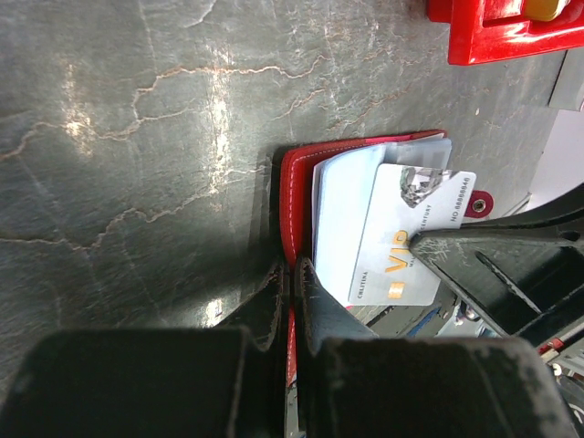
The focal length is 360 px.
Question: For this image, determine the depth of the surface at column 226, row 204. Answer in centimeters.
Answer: 11.8 centimeters

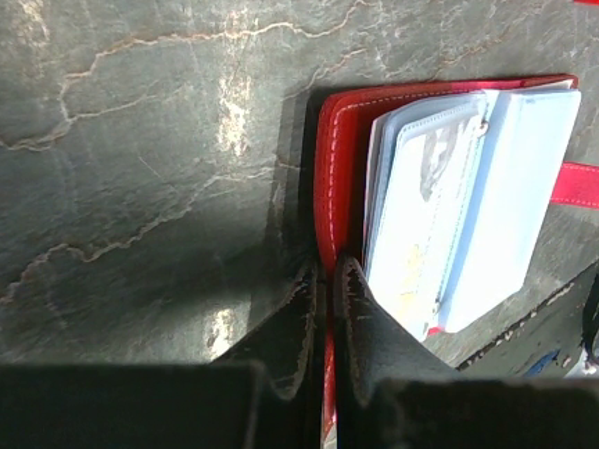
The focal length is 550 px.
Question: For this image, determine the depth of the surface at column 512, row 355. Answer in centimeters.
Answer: 32.9 centimeters

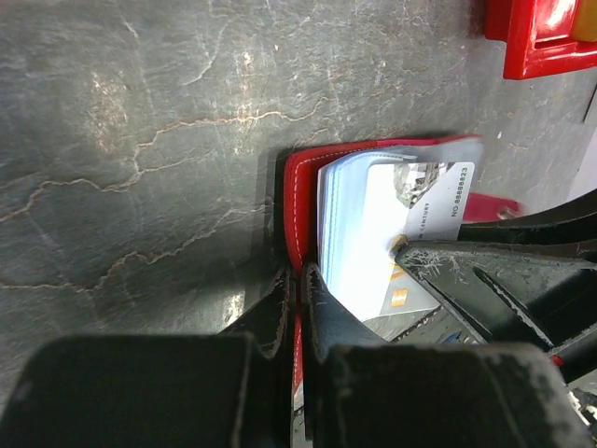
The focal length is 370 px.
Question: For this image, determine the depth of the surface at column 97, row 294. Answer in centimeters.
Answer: 9.9 centimeters

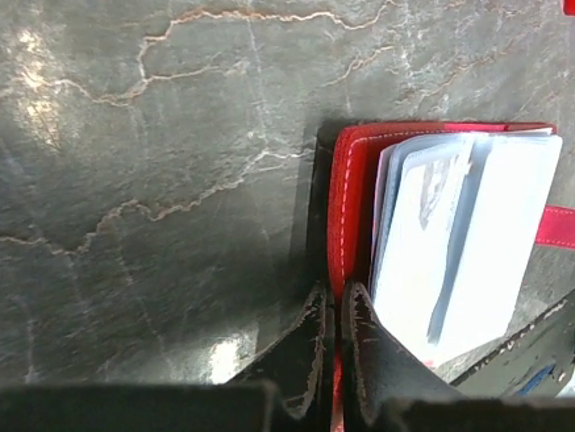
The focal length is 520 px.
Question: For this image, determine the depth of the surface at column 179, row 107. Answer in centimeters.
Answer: 10.4 centimeters

